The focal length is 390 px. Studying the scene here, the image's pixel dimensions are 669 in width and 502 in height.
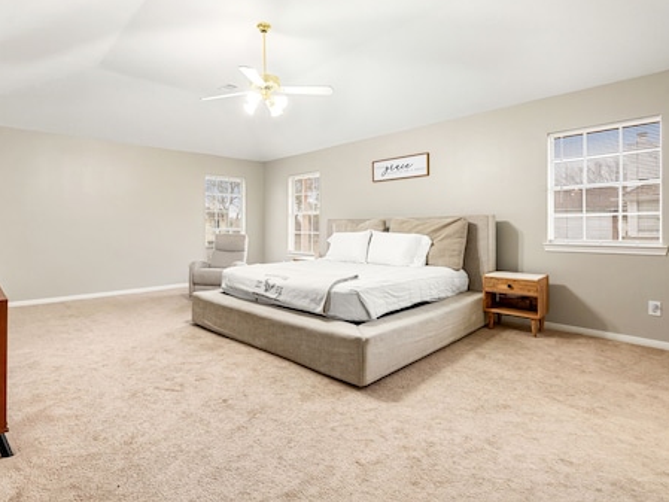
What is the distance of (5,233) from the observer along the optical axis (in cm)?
472

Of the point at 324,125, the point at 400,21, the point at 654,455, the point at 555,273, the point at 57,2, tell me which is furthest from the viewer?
the point at 324,125

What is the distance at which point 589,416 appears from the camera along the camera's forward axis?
2.42 m

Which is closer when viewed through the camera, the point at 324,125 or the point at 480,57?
the point at 480,57

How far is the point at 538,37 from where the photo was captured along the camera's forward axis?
3.40 metres

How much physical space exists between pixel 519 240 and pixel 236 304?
10.3 ft

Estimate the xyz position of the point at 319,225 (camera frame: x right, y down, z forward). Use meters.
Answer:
(-0.28, -0.45, 6.52)

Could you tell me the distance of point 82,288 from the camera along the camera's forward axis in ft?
17.8

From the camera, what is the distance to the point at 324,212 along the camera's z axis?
253 inches

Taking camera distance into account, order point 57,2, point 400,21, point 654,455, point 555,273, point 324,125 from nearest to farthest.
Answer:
point 654,455 → point 57,2 → point 400,21 → point 555,273 → point 324,125

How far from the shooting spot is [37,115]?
4.60 meters

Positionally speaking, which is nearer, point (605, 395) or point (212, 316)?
point (605, 395)

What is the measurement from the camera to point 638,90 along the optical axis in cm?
367

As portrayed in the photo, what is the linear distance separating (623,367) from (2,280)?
672cm

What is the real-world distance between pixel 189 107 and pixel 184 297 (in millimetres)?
2760

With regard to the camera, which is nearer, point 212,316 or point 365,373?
point 365,373

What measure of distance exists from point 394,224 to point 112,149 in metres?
4.36

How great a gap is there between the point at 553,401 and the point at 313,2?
11.0ft

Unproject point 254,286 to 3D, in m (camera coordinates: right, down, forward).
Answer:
(-0.78, 0.33, 3.64)

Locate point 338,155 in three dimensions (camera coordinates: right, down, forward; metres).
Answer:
(0.04, -1.56, 6.18)

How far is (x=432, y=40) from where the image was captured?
142 inches

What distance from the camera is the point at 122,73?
4.22 m

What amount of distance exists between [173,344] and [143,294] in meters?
2.83
